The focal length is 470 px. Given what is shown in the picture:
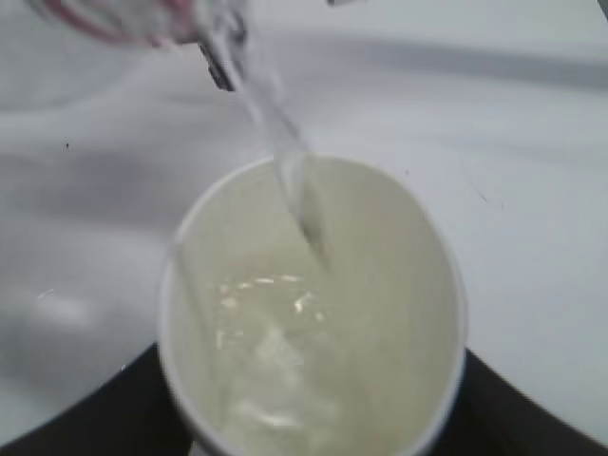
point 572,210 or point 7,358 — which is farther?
point 572,210

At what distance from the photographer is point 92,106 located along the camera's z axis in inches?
12.63

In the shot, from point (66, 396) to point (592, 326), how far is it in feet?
0.68

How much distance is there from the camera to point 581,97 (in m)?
0.34

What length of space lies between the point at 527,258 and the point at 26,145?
28.6 cm

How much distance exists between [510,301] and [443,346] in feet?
0.40

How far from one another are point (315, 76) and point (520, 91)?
15.2cm

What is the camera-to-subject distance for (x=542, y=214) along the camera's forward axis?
0.811 ft

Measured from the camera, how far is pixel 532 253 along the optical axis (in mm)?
226

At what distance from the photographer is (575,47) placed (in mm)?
410

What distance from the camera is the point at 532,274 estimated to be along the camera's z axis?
21.6 cm

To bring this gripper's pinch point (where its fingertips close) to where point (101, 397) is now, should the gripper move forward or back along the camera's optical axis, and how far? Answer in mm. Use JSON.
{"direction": "back", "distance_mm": 40}

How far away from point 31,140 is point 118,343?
170 millimetres

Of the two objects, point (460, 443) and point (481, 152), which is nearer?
point (460, 443)

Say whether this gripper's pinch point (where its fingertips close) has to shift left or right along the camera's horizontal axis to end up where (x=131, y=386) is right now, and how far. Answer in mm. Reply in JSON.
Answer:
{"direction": "left", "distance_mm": 33}

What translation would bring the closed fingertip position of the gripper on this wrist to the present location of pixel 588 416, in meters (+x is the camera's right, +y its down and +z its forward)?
(0.098, 0.037, 0.047)

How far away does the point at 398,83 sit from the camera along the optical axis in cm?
35.7

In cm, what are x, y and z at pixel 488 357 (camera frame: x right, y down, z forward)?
(7.2, 5.6, 18.3)

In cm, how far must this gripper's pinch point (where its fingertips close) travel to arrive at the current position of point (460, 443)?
4.3

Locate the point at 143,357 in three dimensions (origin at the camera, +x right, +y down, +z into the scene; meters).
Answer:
(-0.032, 0.029, 0.093)

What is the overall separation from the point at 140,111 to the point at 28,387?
198 mm

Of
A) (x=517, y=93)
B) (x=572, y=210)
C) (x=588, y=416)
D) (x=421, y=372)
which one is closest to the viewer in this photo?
(x=421, y=372)

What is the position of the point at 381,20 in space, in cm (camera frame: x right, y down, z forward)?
(7.3, -18.3, 44.6)

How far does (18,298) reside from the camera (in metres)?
0.20

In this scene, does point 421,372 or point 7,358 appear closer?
point 421,372

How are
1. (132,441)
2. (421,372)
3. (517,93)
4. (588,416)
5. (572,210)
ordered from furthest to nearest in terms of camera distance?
(517,93) → (572,210) → (588,416) → (421,372) → (132,441)

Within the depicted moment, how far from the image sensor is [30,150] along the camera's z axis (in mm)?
280
